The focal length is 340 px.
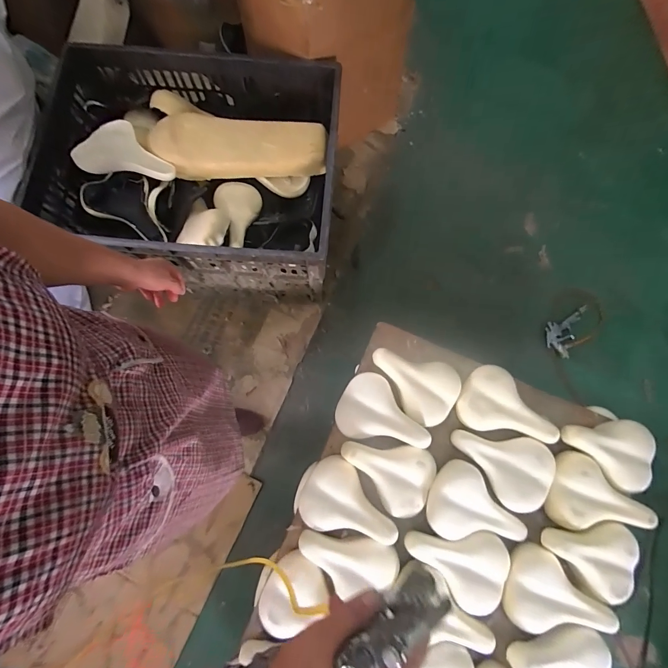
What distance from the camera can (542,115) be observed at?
153.1cm

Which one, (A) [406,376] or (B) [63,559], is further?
(A) [406,376]

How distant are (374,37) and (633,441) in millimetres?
1336

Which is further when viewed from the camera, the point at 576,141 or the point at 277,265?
the point at 576,141

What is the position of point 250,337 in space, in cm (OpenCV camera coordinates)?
(-30.9, 1.4, 127.3)

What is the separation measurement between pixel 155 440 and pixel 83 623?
43.12 inches

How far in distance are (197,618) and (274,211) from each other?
1.263 m

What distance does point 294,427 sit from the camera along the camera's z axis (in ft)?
3.930

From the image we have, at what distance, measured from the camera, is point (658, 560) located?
1.064m

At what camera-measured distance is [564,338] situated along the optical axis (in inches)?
48.29

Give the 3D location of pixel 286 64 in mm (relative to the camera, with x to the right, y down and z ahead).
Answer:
(-142, -800, 1024)

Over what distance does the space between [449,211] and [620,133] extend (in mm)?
884

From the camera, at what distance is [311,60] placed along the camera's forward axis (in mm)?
1011

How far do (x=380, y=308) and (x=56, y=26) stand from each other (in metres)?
1.443

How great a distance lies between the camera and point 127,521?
1.506ft

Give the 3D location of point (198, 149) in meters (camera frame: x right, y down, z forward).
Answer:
(-0.384, -0.523, 0.976)

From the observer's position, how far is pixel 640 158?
146.8 cm

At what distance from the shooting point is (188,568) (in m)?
1.102

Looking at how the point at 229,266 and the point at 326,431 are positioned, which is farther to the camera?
the point at 326,431

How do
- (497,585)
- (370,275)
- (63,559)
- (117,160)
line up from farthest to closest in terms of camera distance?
(370,275)
(117,160)
(497,585)
(63,559)

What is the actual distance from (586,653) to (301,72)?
64.51 inches

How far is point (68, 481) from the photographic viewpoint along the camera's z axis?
0.252 metres

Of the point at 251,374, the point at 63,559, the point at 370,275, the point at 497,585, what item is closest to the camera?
the point at 63,559
